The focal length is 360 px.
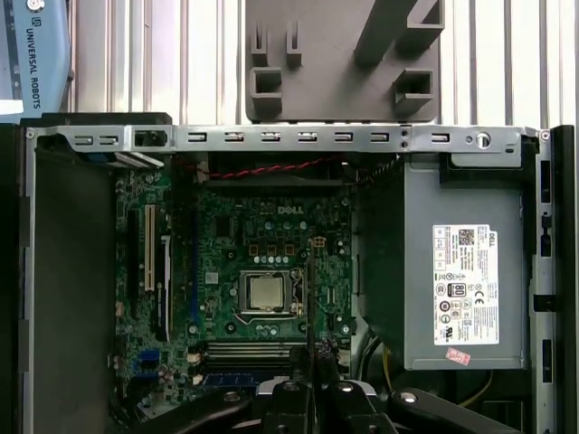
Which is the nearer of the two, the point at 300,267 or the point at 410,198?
the point at 410,198

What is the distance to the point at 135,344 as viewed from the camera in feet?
1.198

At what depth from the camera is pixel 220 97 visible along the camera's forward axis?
15.05 inches

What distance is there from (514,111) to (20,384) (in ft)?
1.623

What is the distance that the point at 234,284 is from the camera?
36.7 cm

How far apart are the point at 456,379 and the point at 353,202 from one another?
21.0 cm

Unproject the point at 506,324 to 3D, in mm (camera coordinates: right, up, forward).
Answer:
(140, -67, 230)

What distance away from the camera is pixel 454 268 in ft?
0.757

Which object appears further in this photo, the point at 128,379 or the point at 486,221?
the point at 128,379

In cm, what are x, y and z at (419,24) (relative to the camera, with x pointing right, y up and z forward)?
(12.7, 19.2, 34.6)

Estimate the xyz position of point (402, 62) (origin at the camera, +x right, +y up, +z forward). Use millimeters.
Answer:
(121, 171, 384)

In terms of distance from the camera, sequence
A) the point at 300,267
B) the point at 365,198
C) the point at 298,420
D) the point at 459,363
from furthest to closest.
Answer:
the point at 300,267, the point at 365,198, the point at 459,363, the point at 298,420

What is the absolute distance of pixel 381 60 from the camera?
380 mm

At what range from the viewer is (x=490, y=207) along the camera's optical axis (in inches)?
9.11

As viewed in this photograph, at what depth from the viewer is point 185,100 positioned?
382mm

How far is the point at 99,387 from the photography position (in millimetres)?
337

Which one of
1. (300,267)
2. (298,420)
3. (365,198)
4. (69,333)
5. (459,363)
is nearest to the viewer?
(298,420)

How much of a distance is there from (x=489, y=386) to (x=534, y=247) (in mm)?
136

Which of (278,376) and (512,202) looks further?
(278,376)

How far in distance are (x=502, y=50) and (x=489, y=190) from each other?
9.88 inches

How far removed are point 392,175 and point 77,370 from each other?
11.84 inches

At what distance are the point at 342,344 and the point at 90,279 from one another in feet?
0.819

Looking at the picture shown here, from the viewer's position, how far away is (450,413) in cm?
9.8
